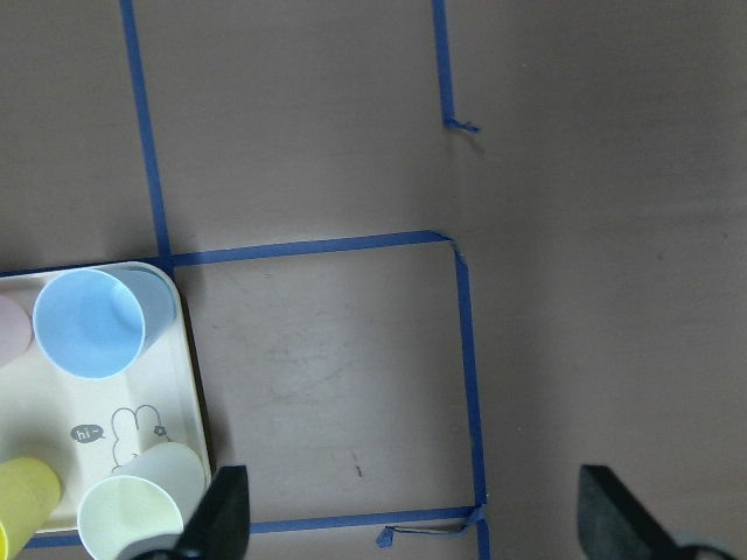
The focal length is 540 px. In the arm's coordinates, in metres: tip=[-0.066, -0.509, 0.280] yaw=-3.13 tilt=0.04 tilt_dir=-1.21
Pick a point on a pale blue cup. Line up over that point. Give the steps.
Pale blue cup: pixel (99, 317)
Going straight down, the gripper lands at: (399, 324)
Gap right in the picture ≈ -0.239 m
Gap up in the picture ≈ 0.014 m
Picture right, in the arm's axes = (cos(yaw), sin(yaw)) = (cos(-3.13), sin(-3.13)) = (-1.000, -0.012)
Picture up, in the arm's axes = (-sin(yaw), cos(yaw)) = (0.012, -1.000)
Move = gap right × picture right + gap up × picture up = -0.239 × (-1.000, -0.012) + 0.014 × (0.012, -1.000) = (0.239, -0.011) m
Goal = tip + move = (-0.066, -0.509) + (0.239, -0.011) = (0.173, -0.520) m
Distance to move = √(0.239² + (-0.011)²) = 0.239 m
Already lined up (within 0.02 m)? 0.239 ≥ 0.02, so no
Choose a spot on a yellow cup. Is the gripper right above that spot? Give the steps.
Yellow cup: pixel (29, 484)
Going straight down, the gripper lands at: (399, 324)
Gap right in the picture ≈ -0.300 m
Gap up in the picture ≈ -0.120 m
Picture right, in the arm's axes = (cos(yaw), sin(yaw)) = (cos(-3.13), sin(-3.13)) = (-1.000, -0.012)
Picture up, in the arm's axes = (-sin(yaw), cos(yaw)) = (0.012, -1.000)
Move = gap right × picture right + gap up × picture up = -0.300 × (-1.000, -0.012) + (-0.120) × (0.012, -1.000) = (0.299, 0.124) m
Goal = tip + move = (-0.066, -0.509) + (0.299, 0.124) = (0.233, -0.385) m
Distance to move = √(0.299² + 0.124²) = 0.324 m
Lined up (within 0.02 m)? 0.324 ≥ 0.02, so no
